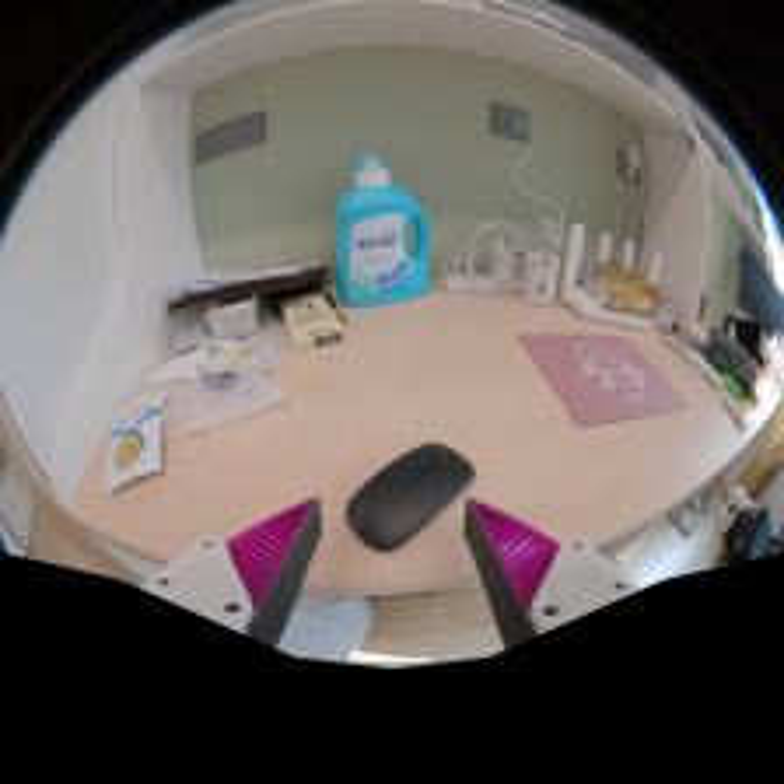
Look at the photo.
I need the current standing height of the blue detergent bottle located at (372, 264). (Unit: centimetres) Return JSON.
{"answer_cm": 25.0}
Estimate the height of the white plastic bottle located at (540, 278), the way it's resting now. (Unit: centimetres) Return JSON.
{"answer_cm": 15.8}
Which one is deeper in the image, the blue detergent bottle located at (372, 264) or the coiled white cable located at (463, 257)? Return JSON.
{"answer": "coiled white cable"}
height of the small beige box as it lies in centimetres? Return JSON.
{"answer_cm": 3.4}
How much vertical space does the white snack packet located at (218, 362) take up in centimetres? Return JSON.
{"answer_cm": 4.8}
